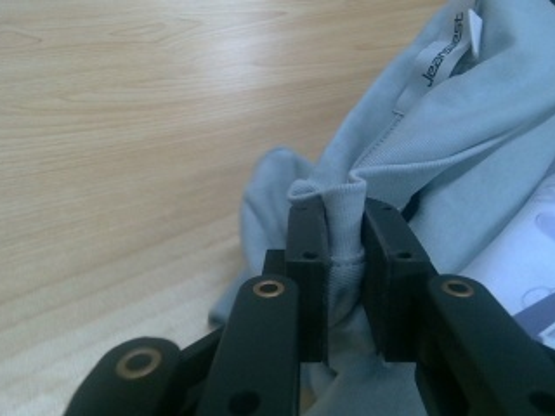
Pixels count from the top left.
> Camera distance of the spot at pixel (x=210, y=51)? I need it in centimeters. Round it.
25 cm.
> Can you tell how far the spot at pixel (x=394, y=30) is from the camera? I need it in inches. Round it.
13 in.
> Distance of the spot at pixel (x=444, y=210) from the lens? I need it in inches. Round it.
4 in.
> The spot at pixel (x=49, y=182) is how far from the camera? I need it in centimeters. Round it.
18 cm.
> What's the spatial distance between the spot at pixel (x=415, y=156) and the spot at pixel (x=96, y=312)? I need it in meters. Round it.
0.13 m.
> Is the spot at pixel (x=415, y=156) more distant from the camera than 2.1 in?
Yes.
